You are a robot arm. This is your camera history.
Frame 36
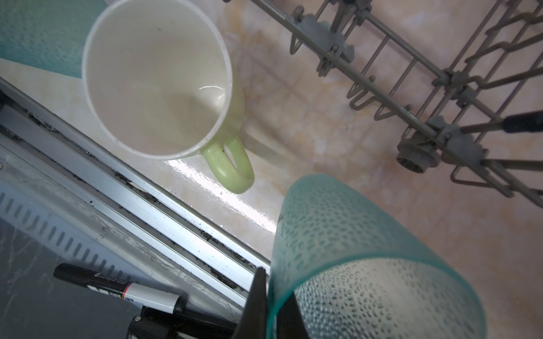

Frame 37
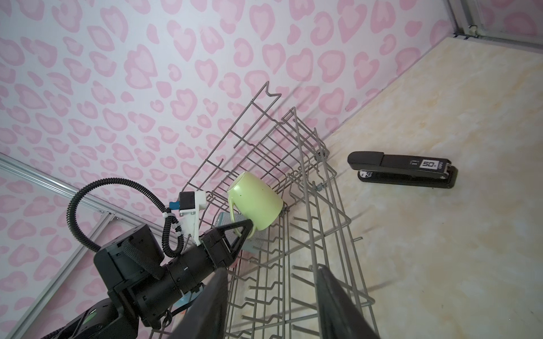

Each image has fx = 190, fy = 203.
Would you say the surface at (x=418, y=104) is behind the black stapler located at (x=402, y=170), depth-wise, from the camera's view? Yes.
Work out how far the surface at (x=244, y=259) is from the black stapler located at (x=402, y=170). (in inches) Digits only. 17.4
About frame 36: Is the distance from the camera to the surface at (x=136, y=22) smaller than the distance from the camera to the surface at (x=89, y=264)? Yes.
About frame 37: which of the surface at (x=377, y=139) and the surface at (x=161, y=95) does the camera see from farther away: surface at (x=161, y=95)
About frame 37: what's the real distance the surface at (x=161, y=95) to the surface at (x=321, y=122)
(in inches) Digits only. 18.9
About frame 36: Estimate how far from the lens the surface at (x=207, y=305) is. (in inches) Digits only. 8.8
